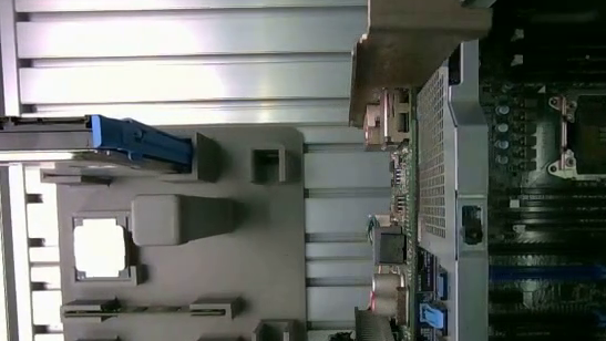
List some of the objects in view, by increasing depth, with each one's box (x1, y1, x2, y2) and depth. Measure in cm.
gray plastic block: [131, 194, 235, 247]; 24.3 cm
gray plastic block: [40, 169, 113, 186]; 34.3 cm
gray plastic block: [161, 133, 224, 184]; 36.2 cm
gray plastic block: [250, 146, 290, 185]; 36.2 cm
gray plastic block: [189, 298, 243, 320]; 36.3 cm
gray plastic block: [61, 299, 120, 323]; 36.3 cm

